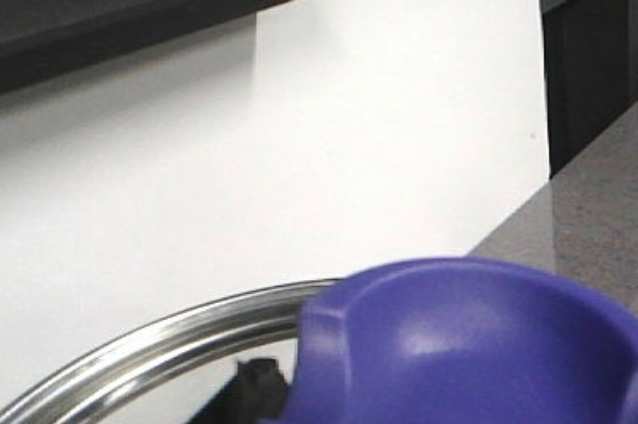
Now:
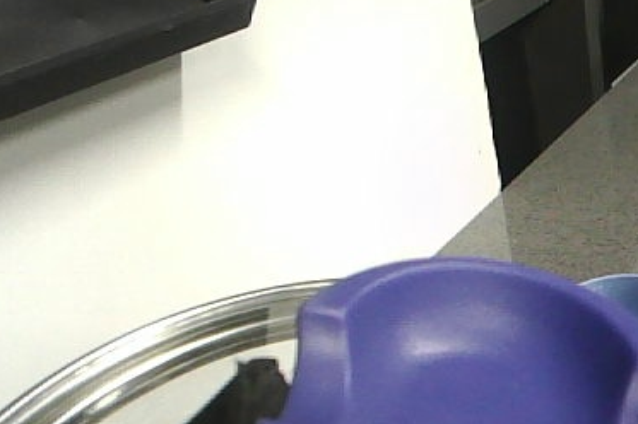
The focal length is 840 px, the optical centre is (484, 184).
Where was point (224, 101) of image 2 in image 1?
[296, 65]
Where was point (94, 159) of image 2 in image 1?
[166, 117]
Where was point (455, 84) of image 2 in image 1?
[517, 65]
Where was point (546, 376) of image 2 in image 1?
moved
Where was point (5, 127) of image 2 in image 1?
[80, 76]
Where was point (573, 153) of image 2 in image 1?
[624, 144]
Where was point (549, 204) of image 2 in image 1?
[602, 196]
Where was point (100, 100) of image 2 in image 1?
[175, 54]
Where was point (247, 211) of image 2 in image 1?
[309, 182]
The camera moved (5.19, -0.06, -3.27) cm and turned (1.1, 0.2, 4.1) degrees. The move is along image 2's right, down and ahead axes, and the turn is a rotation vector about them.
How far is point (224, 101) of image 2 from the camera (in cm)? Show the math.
In image 1: (296, 65)
Lens distortion: small
With the camera's turn undone = (296, 65) rotated by (-1.1, -0.2, -4.1) degrees = (286, 95)
Shift in x = 286 - 224 = 62 px
Pixels from centre = 286 - 484 = -198 px
Depth = (focal length * move right - pixels from centre * move ahead) / shift = (840 * 5.19 - (-198) * (-3.27)) / 62 = (4359.6 - 647.46) / 62 = 3712.14 / 62 = 59.9 cm
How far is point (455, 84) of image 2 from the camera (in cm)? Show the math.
In image 1: (517, 65)
Lens distortion: small
With the camera's turn undone = (517, 65) rotated by (-1.1, -0.2, -4.1) degrees = (506, 79)
Shift in x = 506 - 455 = 51 px
Pixels from centre = 506 - 484 = 22 px
Depth = (focal length * move right - pixels from centre * move ahead) / shift = (840 * 5.19 - 22 * (-3.27)) / 51 = (4359.6 - (-71.94)) / 51 = 4431.54 / 51 = 86.9 cm
